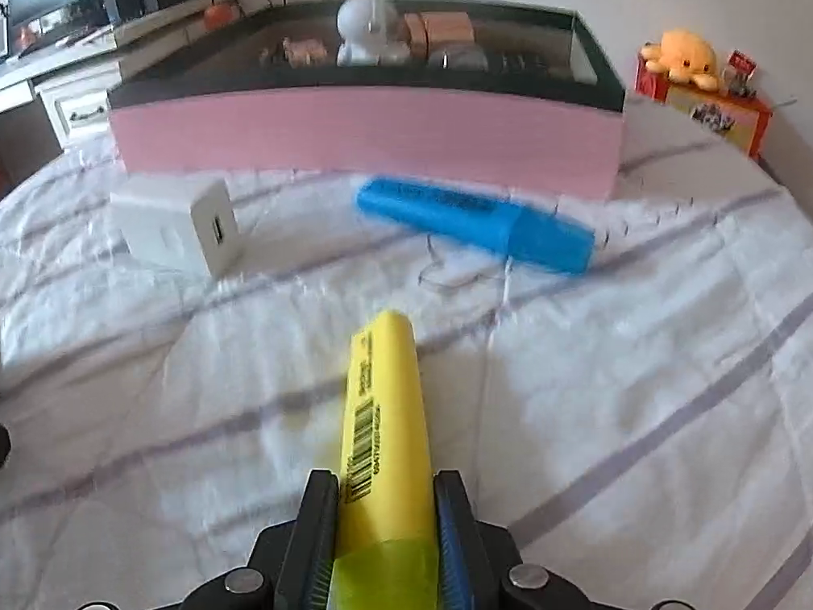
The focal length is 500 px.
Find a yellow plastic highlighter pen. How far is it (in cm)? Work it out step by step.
Pixel: (386, 424)
Endpoints: (339, 501), (433, 495)
Size in the image = √((433 - 339)² + (501 - 495)²) = 94 px
Actual size ≈ 2.1 cm
Depth = focal length × actual size / size in the image = 500 × 2.1 / 94 = 11.2 cm
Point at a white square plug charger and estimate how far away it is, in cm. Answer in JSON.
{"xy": [180, 226], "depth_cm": 17.0}
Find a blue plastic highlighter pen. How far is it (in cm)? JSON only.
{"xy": [471, 218], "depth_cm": 18.0}
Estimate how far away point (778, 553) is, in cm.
9.5
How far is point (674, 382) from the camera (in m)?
0.136
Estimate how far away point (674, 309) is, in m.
0.157
